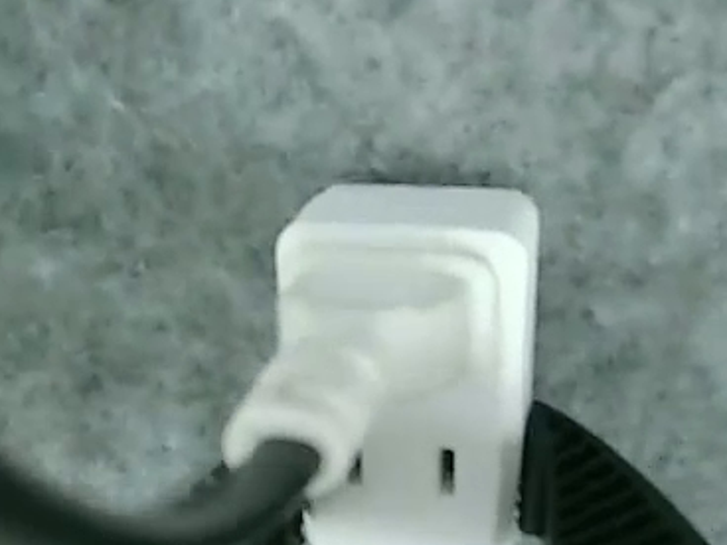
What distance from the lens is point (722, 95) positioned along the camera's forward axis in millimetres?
109

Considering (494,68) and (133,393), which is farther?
(133,393)

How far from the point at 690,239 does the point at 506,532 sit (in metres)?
0.045

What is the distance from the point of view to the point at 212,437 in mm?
132

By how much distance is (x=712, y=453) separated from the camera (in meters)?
0.127

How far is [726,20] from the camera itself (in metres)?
0.106

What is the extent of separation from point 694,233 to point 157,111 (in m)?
0.072

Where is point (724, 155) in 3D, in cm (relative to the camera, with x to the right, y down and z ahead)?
(4.6, -1.5, 11.2)

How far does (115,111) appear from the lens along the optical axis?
117 mm

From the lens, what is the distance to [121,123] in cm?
11.7

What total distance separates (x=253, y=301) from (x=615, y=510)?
2.18 inches

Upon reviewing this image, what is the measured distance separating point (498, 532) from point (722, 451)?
40mm

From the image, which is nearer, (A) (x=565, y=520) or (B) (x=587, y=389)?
(A) (x=565, y=520)

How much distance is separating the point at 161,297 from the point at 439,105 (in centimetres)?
4.7

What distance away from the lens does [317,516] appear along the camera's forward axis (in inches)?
4.42

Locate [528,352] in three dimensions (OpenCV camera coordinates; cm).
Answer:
(2.0, 1.0, 10.8)

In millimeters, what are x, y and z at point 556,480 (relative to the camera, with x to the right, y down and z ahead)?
(23, 25, 104)

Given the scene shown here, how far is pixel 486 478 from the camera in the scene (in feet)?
0.349

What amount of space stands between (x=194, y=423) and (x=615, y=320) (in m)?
0.062

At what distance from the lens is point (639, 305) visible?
0.392ft

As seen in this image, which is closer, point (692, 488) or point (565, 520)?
point (565, 520)
